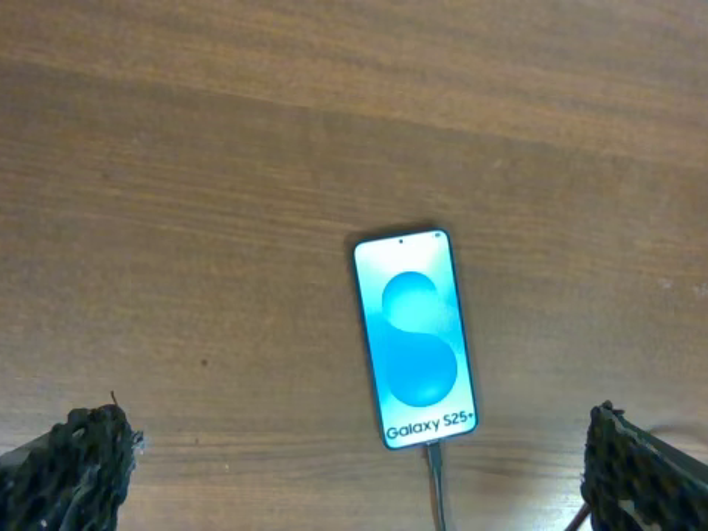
[request] Estimate the camera's range to the phone at <404, 272>.
[1] 119.0 centimeters
[2] 65.3 centimeters
[3] 35.8 centimeters
[reply] [3] 35.8 centimeters
[request] Determine whether the phone at <404, 272> is narrower than 4.7 centimeters.
[1] No
[2] Yes
[reply] [1] No
[request] How long is the phone at <404, 272> physically?
[1] 29.9 centimeters
[2] 4.4 centimeters
[3] 15.8 centimeters
[4] 8.3 centimeters
[reply] [3] 15.8 centimeters
